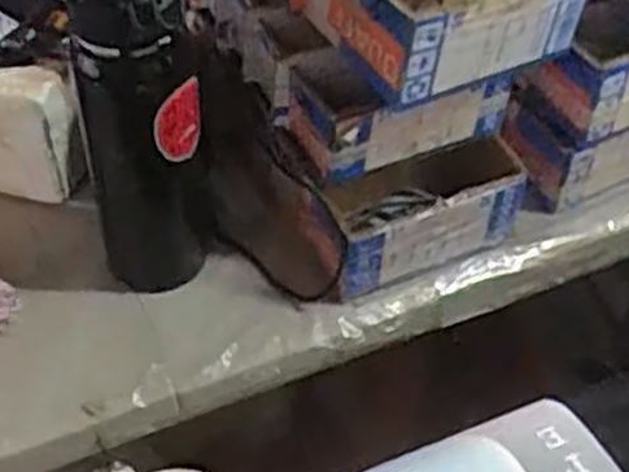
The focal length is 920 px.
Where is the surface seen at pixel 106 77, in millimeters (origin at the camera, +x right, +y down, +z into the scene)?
(-125, -96, 555)

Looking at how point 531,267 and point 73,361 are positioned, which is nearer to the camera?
point 73,361

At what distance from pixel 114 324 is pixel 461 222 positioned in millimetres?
272

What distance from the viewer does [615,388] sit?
50.7cm

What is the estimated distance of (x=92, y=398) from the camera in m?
0.65

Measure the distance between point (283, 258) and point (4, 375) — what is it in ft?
0.86

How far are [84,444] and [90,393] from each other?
1.39 inches

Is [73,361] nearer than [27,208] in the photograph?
Yes

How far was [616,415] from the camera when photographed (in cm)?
49.3

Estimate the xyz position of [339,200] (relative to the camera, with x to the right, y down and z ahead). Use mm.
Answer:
(20, -28, 734)

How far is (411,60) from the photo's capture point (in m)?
0.57

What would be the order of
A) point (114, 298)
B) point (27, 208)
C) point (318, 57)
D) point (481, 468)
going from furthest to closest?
point (27, 208), point (114, 298), point (318, 57), point (481, 468)

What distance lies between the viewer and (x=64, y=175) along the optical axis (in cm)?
75.8

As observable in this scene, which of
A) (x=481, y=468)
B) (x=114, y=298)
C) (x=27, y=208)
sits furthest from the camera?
(x=27, y=208)

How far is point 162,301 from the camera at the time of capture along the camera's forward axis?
0.70 m

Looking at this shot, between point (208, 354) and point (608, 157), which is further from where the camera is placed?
point (608, 157)

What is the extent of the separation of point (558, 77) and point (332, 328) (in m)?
0.26

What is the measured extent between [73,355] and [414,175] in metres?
0.30

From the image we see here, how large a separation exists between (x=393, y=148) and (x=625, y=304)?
55.2cm

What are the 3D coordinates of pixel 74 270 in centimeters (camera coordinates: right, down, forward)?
(-20.8, 3.0, 80.1)

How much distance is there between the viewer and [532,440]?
1.577 feet

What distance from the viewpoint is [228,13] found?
761mm

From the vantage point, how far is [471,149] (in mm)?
740
